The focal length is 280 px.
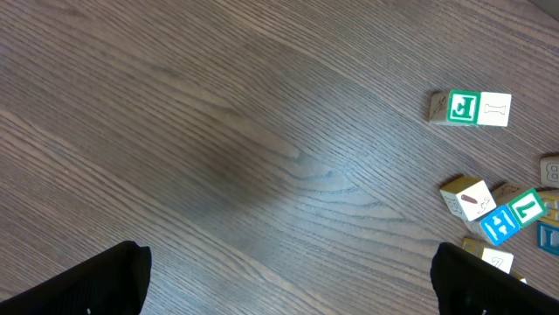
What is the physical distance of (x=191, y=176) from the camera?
29.5 cm

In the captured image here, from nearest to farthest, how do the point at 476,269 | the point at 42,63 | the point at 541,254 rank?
1. the point at 476,269
2. the point at 42,63
3. the point at 541,254

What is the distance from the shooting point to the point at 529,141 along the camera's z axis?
0.986ft

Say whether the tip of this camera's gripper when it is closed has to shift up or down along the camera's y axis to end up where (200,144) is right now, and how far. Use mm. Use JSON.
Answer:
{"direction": "up", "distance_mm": 48}

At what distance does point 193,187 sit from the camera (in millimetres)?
296

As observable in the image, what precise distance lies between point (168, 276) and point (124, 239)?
0.200 feet

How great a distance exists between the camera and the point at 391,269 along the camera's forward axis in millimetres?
306

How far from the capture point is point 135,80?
28.8 cm

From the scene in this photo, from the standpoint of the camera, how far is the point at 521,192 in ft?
0.889

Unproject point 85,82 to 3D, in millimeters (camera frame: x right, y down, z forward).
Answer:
(-200, -77, 287)

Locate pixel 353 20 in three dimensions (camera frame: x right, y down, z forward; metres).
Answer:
(0.075, -0.141, 0.290)

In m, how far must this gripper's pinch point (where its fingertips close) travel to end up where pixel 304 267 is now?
0.226

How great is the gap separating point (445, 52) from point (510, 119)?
0.327 ft

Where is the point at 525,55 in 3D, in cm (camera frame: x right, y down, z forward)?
(25.8, -10.8, 29.6)

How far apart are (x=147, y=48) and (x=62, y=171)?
155mm

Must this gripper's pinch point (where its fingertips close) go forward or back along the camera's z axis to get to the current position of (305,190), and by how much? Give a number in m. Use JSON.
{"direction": "forward", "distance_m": 0.203}

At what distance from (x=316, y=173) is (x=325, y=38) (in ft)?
0.456

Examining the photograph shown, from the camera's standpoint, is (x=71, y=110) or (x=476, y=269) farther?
(x=71, y=110)

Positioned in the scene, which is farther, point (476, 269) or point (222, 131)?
point (222, 131)

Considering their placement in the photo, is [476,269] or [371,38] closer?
[476,269]

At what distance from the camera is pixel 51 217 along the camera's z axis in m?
0.295

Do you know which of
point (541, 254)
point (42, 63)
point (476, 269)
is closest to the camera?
point (476, 269)

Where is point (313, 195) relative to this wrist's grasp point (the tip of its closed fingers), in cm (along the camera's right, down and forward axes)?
(3.5, 0.5, 20.4)

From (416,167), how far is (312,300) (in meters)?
0.181

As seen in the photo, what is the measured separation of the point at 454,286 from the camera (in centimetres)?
7.7

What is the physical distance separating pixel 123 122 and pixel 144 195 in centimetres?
7.9

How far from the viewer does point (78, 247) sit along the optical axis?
0.297 m
